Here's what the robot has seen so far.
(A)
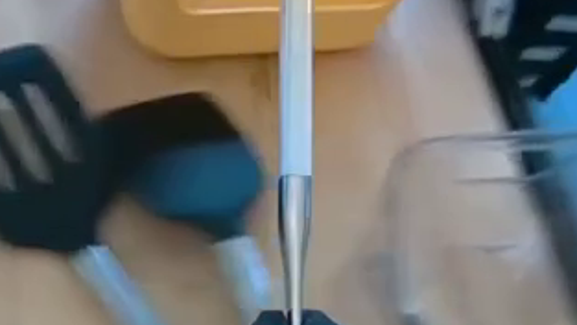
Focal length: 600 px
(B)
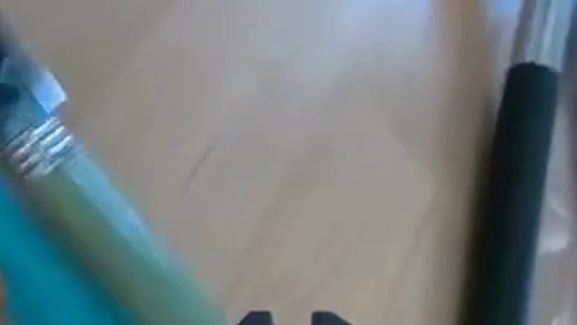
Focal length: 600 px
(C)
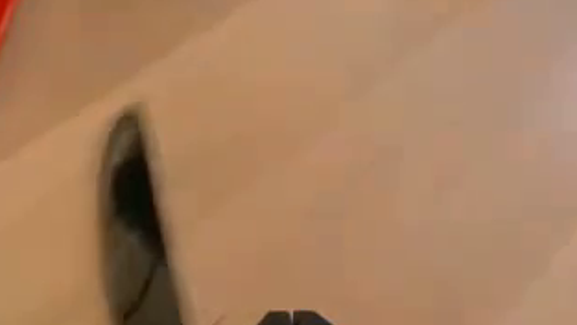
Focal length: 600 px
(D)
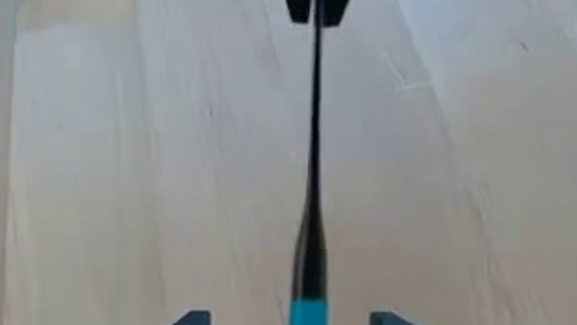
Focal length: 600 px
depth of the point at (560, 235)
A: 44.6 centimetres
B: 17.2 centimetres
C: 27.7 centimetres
B
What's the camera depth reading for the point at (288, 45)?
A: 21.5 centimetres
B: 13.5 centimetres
A
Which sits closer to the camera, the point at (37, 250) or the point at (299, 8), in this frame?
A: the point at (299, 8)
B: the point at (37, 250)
A
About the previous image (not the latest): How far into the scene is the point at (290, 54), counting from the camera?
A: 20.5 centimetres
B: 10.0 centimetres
A
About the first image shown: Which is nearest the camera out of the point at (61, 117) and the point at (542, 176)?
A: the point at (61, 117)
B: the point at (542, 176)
A
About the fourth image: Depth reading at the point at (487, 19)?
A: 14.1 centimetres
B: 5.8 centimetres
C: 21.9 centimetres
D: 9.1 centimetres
C
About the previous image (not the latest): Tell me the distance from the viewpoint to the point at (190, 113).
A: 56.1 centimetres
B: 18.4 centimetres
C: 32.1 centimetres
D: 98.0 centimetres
B
